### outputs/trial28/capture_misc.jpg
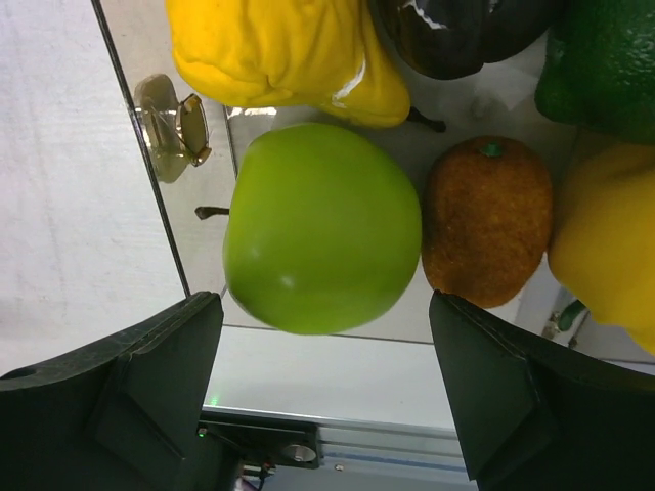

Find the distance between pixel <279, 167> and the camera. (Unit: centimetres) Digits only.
12.8
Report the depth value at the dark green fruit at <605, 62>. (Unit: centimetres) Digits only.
10.3
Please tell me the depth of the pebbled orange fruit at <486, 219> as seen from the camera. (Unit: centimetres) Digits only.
13.4
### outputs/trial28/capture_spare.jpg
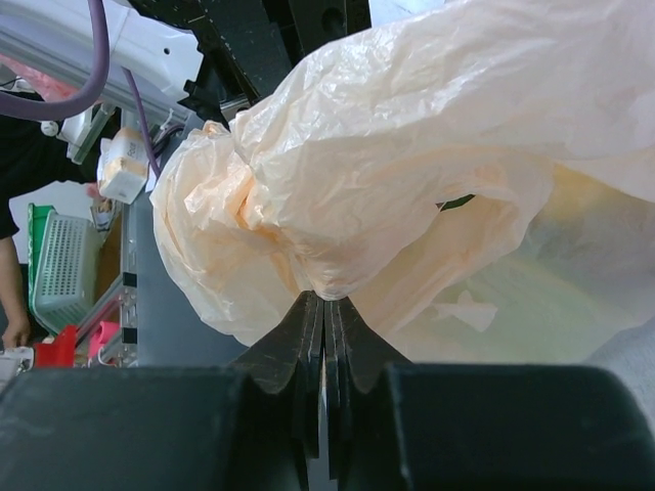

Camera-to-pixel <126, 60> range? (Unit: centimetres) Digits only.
42.1
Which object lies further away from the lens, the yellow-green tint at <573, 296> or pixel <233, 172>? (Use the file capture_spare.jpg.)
yellow-green tint at <573, 296>
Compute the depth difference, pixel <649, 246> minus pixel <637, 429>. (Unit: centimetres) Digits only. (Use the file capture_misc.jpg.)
6.7
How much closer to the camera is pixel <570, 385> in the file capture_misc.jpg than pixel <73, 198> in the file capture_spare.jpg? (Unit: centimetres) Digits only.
260.8
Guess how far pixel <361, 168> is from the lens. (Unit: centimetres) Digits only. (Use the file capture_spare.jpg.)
10.0
